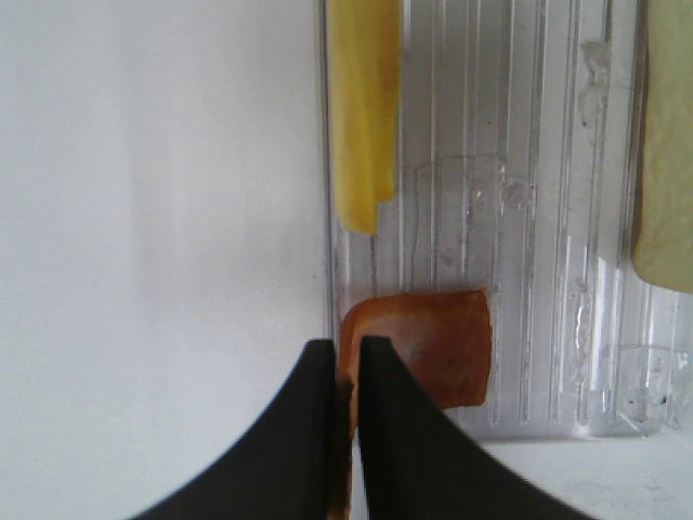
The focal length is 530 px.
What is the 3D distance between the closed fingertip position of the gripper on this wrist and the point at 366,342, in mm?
13

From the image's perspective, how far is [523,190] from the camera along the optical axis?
185mm

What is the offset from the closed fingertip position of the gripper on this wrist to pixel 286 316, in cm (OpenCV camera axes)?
(-2.0, -0.3, 6.8)

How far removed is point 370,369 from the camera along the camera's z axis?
100mm

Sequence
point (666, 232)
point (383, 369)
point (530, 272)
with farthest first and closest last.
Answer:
1. point (530, 272)
2. point (666, 232)
3. point (383, 369)

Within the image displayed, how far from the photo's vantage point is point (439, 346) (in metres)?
0.187

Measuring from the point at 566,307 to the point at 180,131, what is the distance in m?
0.147

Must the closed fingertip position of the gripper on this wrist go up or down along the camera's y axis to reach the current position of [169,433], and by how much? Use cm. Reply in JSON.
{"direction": "down", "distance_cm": 4.0}

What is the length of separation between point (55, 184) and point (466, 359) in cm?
15.1

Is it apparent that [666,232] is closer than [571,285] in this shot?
Yes

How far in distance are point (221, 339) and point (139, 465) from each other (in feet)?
0.185

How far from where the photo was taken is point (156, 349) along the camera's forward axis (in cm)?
18.9

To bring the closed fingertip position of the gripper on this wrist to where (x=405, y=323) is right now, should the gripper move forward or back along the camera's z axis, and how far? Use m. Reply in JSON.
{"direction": "forward", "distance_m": 0.062}

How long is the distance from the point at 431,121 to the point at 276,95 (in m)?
0.052

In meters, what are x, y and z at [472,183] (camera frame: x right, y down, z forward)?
(0.044, -0.018, 0.184)

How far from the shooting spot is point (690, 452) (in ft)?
0.669

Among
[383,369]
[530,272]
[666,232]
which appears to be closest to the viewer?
[383,369]

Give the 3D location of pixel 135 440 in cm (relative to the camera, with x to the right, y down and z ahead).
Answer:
(-7.5, 7.4, 19.4)

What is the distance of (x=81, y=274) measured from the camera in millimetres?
184

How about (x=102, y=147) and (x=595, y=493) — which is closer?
(x=102, y=147)

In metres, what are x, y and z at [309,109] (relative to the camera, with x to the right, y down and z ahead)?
(-0.012, -0.042, 0.178)

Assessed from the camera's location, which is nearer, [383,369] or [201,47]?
[383,369]

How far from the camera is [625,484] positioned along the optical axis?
0.673 ft

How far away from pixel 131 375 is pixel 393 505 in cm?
14.8

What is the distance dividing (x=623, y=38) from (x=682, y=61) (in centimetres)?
2.5

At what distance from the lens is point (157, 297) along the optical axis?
18.6 centimetres

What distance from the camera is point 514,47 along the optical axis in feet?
0.581
